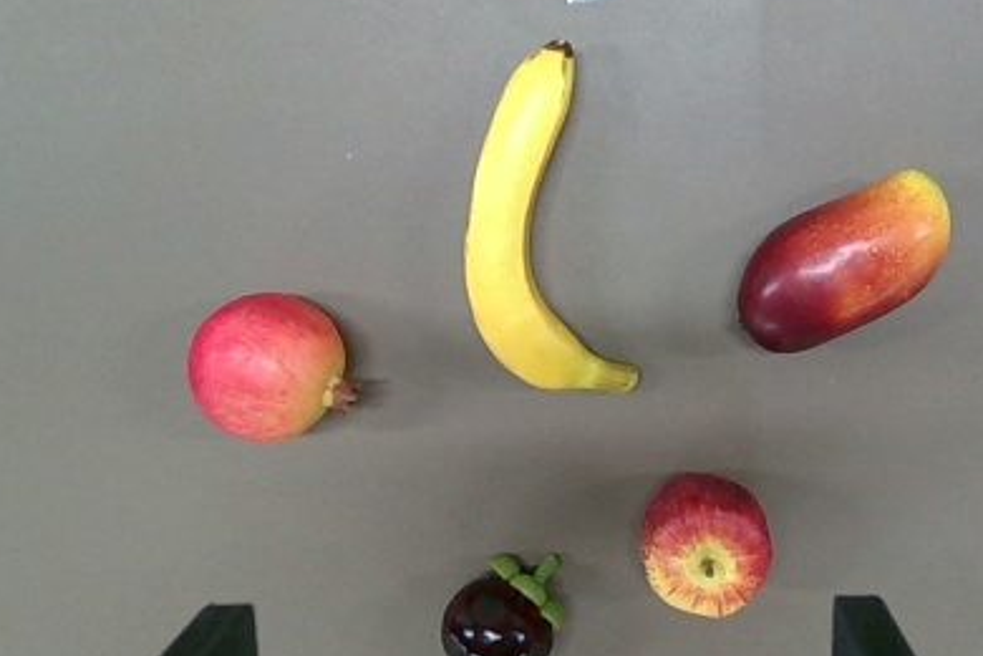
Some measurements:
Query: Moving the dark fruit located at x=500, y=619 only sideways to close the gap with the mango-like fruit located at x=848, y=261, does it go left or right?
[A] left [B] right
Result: B
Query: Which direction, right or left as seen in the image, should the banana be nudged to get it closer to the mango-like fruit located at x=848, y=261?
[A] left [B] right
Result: B
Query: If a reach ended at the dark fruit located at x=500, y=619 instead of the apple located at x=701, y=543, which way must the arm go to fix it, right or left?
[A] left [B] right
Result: B
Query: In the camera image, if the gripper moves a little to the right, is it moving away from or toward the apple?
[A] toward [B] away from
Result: A
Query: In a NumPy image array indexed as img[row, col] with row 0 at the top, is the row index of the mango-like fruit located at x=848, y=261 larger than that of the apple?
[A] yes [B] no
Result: B
